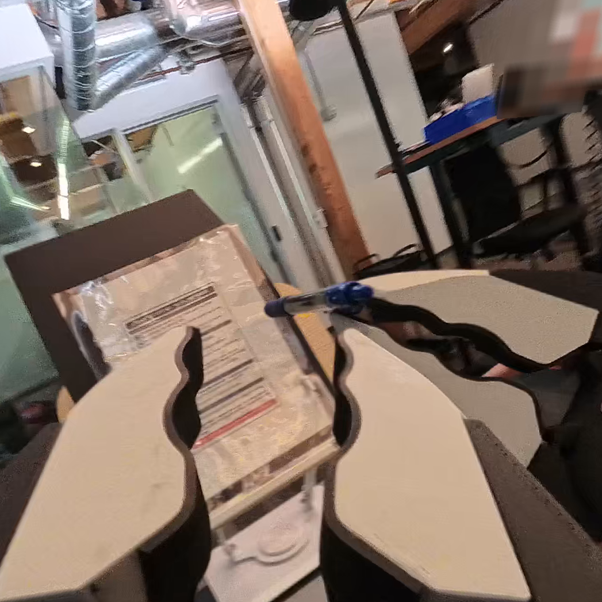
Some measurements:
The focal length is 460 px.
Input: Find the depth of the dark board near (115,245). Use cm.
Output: Approx. 62.1 cm
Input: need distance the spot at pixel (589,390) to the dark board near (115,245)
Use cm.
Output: Approx. 57.9 cm
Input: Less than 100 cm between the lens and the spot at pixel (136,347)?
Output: Yep
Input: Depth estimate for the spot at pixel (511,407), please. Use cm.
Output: Approx. 17.3 cm
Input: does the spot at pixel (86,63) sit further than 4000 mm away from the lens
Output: Nope
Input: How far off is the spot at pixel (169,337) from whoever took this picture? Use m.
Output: Approx. 0.117 m
